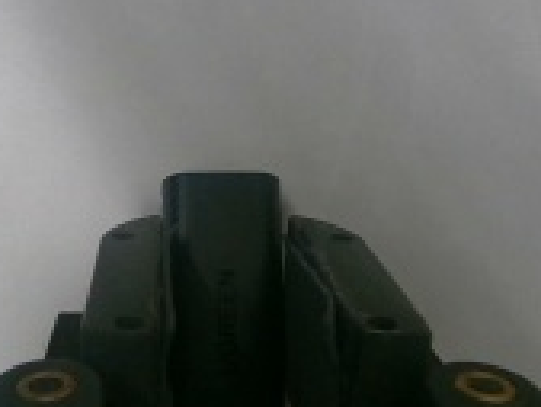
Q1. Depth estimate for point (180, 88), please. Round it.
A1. 5 inches

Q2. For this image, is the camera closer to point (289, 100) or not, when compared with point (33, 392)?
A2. no

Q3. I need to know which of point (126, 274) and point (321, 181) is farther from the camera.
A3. point (321, 181)

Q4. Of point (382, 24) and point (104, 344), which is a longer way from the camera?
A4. point (382, 24)

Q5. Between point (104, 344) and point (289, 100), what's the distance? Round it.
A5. 3 inches

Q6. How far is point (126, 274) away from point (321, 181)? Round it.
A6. 2 inches

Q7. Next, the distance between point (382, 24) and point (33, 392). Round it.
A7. 4 inches

